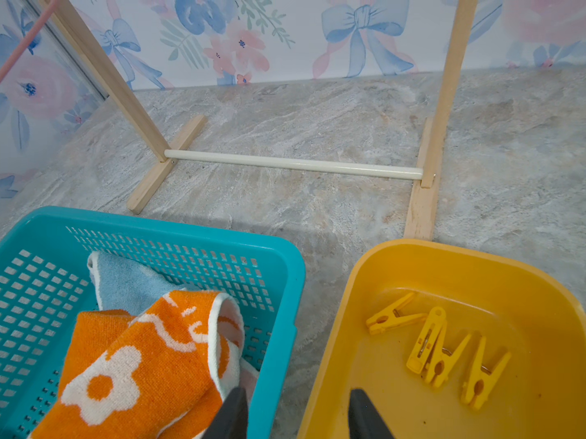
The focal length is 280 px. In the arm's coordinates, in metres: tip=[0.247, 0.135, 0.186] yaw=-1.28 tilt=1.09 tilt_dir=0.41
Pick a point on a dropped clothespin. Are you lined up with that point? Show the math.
Dropped clothespin: pixel (435, 324)
Spot straight below the gripper: (348, 433)
Error right in the image ≈ 0.084 m
Error up in the image ≈ 0.074 m
Image right, in the arm's axes = (cos(yaw), sin(yaw)) = (cos(-1.28), sin(-1.28)) = (0.287, -0.958)
Image up, in the arm's axes = (-sin(yaw), cos(yaw)) = (0.958, 0.287)
Move = error right * image right + error up * image up = 0.084 * (0.287, -0.958) + 0.074 * (0.958, 0.287) = (0.095, -0.059) m
New position = tip + move = (0.247, 0.135) + (0.095, -0.059) = (0.342, 0.076) m
Length of the move = sqrt(0.095^2 + (-0.059)^2) = 0.112 m
Lined up (within 0.02 m)? 0.112 >= 0.02, so no
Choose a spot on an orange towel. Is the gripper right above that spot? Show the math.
Orange towel: pixel (151, 372)
Spot straight below the gripper: (348, 433)
Error right in the image ≈ -0.136 m
Error up in the image ≈ 0.031 m
Image right, in the arm's axes = (cos(yaw), sin(yaw)) = (cos(-1.28), sin(-1.28)) = (0.287, -0.958)
Image up, in the arm's axes = (-sin(yaw), cos(yaw)) = (0.958, 0.287)
Move = error right * image right + error up * image up = -0.136 * (0.287, -0.958) + 0.031 * (0.958, 0.287) = (-0.009, 0.139) m
New position = tip + move = (0.247, 0.135) + (-0.009, 0.139) = (0.238, 0.274) m
Length of the move = sqrt((-0.009)^2 + 0.139^2) = 0.139 m
Lined up (within 0.02 m)? 0.139 >= 0.02, so no
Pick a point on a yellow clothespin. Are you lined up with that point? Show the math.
Yellow clothespin: pixel (481, 379)
Spot straight below the gripper: (348, 433)
Error right in the image ≈ 0.113 m
Error up in the image ≈ 0.034 m
Image right, in the arm's axes = (cos(yaw), sin(yaw)) = (cos(-1.28), sin(-1.28)) = (0.287, -0.958)
Image up, in the arm's axes = (-sin(yaw), cos(yaw)) = (0.958, 0.287)
Move = error right * image right + error up * image up = 0.113 * (0.287, -0.958) + 0.034 * (0.958, 0.287) = (0.065, -0.098) m
New position = tip + move = (0.247, 0.135) + (0.065, -0.098) = (0.312, 0.037) m
Length of the move = sqrt(0.065^2 + (-0.098)^2) = 0.118 m
Lined up (within 0.02 m)? 0.118 >= 0.02, so no
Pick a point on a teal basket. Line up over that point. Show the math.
Teal basket: pixel (1, 328)
Spot straight below the gripper: (348, 433)
Error right in the image ≈ -0.374 m
Error up in the image ≈ 0.088 m
Image right, in the arm's axes = (cos(yaw), sin(yaw)) = (cos(-1.28), sin(-1.28)) = (0.287, -0.958)
Image up, in the arm's axes = (-sin(yaw), cos(yaw)) = (0.958, 0.287)
Move = error right * image right + error up * image up = -0.374 * (0.287, -0.958) + 0.088 * (0.958, 0.287) = (-0.023, 0.384) m
New position = tip + move = (0.247, 0.135) + (-0.023, 0.384) = (0.224, 0.519) m
Length of the move = sqrt((-0.023)^2 + 0.384^2) = 0.385 m
Already lined up (within 0.02 m)? 0.385 >= 0.02, so no
